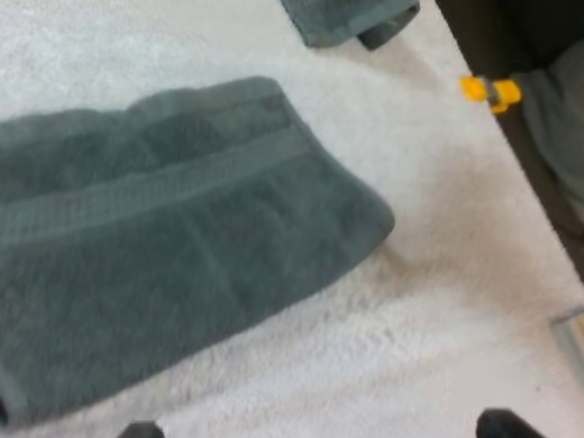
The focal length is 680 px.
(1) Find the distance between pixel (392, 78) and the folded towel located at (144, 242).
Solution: 29.5 centimetres.
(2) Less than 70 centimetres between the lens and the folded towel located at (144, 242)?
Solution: Yes.
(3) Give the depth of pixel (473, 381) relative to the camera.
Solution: 45.7 centimetres.
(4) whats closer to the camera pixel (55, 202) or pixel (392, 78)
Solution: Pixel (55, 202).
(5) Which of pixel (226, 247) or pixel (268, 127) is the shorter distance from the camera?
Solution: Pixel (226, 247).
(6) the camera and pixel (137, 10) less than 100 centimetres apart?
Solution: Yes.
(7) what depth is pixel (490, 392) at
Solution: 46.3 centimetres.
